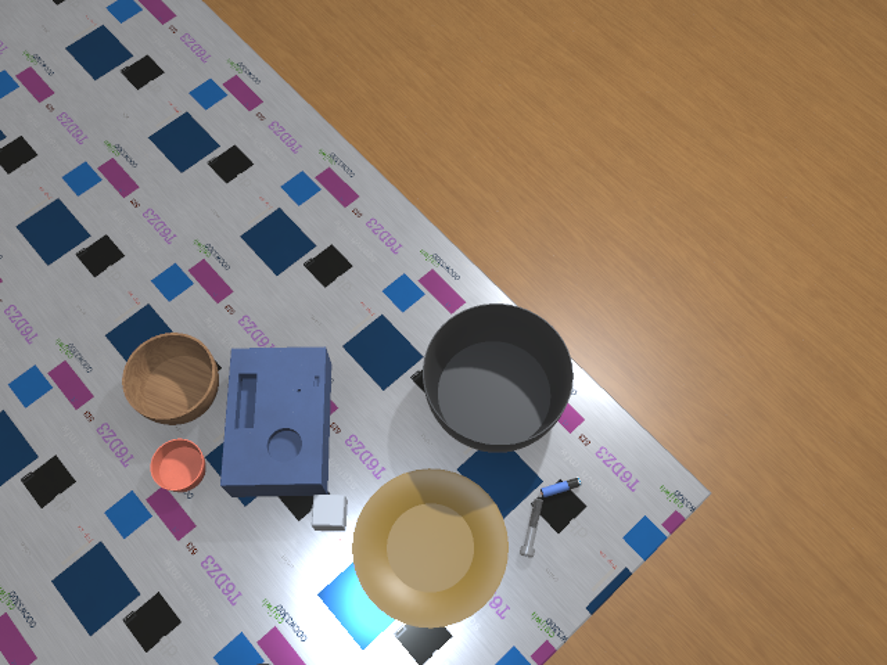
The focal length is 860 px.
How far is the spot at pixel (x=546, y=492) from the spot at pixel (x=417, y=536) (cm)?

~14.8 cm

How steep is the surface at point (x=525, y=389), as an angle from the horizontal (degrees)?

~0 deg

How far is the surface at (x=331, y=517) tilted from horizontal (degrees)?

~1 deg

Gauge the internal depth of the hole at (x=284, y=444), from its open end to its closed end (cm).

~1.1 cm

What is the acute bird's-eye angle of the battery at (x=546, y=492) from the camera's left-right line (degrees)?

~17 deg

